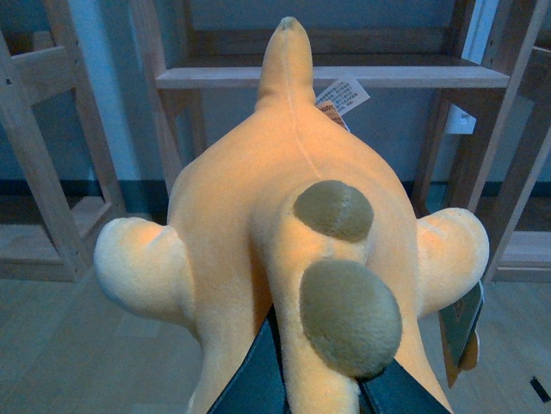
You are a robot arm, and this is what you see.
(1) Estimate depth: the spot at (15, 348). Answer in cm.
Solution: 70.5 centimeters
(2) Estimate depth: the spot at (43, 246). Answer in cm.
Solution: 91.1 centimeters
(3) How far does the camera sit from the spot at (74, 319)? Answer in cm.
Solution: 76.4 centimeters
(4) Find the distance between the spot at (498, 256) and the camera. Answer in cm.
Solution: 82.4 centimeters
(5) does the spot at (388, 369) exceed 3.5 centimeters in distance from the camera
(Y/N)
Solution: Y
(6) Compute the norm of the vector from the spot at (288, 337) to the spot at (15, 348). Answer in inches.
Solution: 34.5 inches
